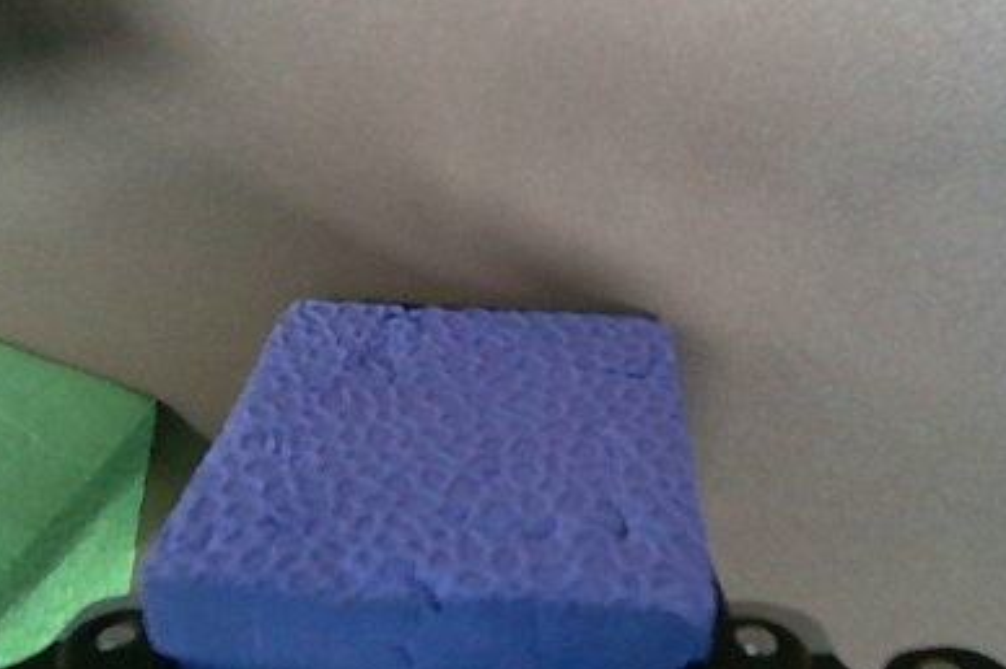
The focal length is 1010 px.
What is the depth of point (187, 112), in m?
0.15
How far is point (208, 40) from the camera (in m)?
0.15
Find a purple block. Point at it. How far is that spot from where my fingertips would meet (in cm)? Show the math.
Where the fingertips would meet: pixel (466, 577), depth ≈ 16.4 cm
Purple block: pixel (431, 548), depth ≈ 10.8 cm
Forward = object depth - fingertip depth = 10.8 - 16.4 = -5.6 cm
Right of the fingertips ≈ 0.0 cm
Down from the fingertips ≈ -2.4 cm
Distance = √(forward² + right² + down²) = √((-5.6)² + 0.0² + (-2.4)²) = 6.1 cm
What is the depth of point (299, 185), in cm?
15.7
